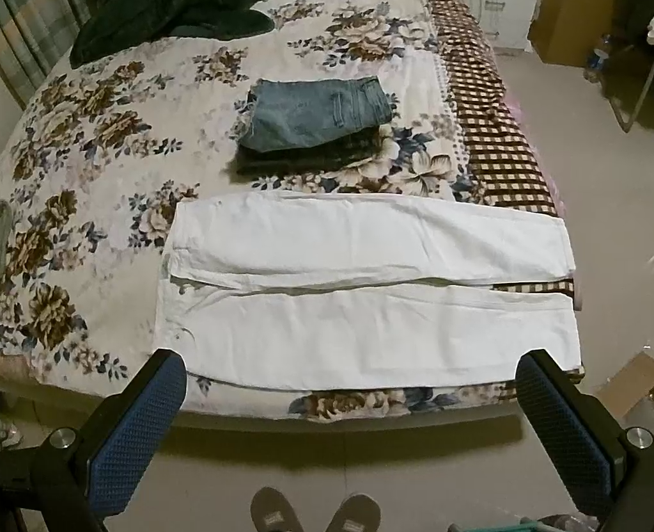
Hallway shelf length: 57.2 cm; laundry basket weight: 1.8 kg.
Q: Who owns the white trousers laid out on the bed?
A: The photo can't tell us who owns the white trousers.
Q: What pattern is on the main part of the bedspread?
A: It has a floral pattern of brown and cream flowers with dark leaves on a pale background.
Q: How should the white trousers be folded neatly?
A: Lay one leg flat over the other, smooth out the wrinkles, then fold the legs up towards the waist.
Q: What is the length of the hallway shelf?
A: The hallway shelf is 57.2 cm long.
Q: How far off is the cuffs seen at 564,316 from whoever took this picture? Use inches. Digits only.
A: 25.7
